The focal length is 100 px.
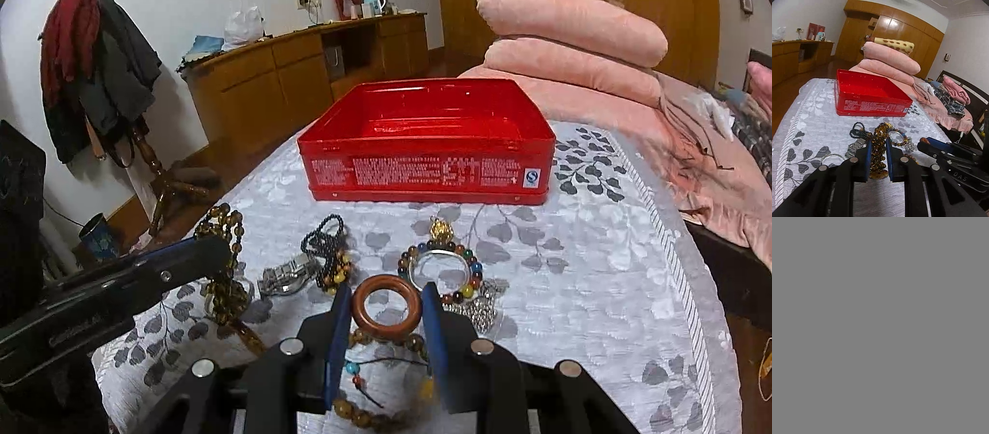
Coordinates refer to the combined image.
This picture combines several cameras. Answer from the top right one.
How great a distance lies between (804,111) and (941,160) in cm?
30.5

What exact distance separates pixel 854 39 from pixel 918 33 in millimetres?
2271

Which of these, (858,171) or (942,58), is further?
(942,58)

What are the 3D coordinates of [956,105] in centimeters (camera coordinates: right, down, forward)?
(90.3, -5.4, 98.7)

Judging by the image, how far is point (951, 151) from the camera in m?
0.143

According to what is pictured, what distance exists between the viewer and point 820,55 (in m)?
1.824

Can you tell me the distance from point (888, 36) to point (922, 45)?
3.930ft

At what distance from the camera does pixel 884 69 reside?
99.9 cm

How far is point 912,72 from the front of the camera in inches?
40.96

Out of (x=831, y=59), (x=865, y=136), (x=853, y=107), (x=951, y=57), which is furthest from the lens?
(x=831, y=59)

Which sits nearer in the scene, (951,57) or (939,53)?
(951,57)

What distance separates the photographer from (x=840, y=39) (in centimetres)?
305.9

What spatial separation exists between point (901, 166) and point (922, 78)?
3819 millimetres

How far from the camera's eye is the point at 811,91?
294 millimetres

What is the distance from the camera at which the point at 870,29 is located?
2.792m

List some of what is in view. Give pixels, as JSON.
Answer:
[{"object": "silver bangle", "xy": [830, 157]}, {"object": "amber bead necklace", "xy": [878, 150]}]

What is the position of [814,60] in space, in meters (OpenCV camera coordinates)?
(-1.343, -0.997, 1.609)

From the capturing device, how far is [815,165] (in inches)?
5.00
